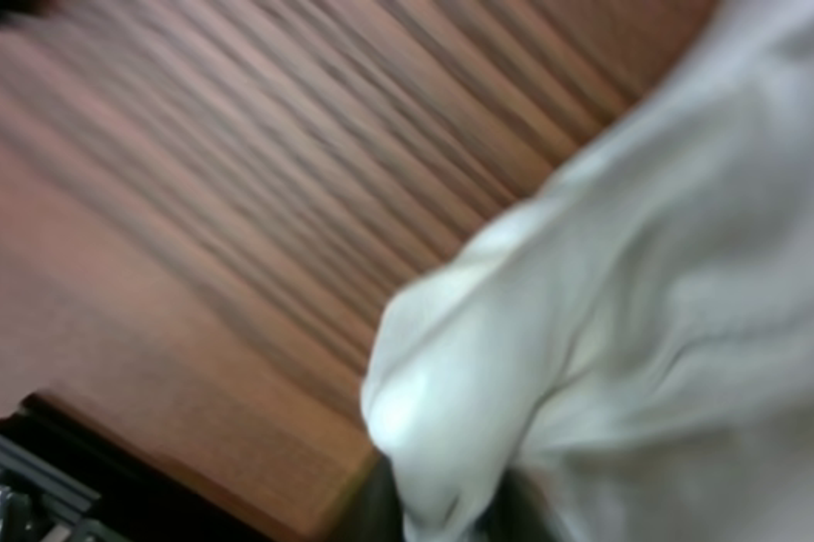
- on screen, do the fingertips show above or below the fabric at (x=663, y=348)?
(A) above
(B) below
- (B)
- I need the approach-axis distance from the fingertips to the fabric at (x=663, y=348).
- 1.9 cm.
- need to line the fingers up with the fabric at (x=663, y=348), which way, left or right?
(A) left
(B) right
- (B)
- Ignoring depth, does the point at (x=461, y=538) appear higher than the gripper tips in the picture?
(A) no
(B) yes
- (A)
